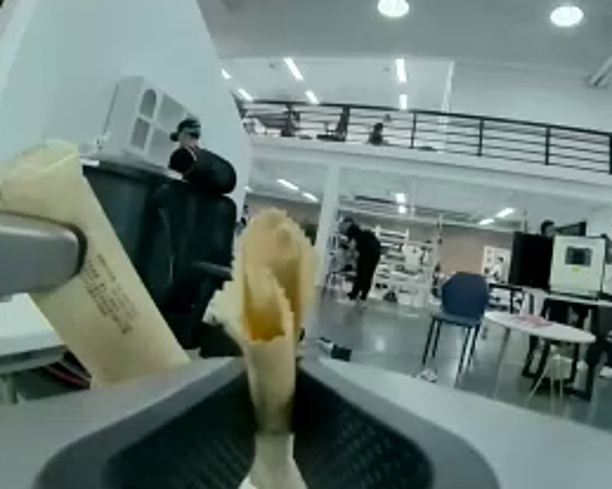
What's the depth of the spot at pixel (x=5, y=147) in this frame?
About 1.11m.
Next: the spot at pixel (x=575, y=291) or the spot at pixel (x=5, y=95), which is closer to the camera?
I'd say the spot at pixel (x=5, y=95).
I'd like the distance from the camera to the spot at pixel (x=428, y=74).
Estimated at 7.21m.
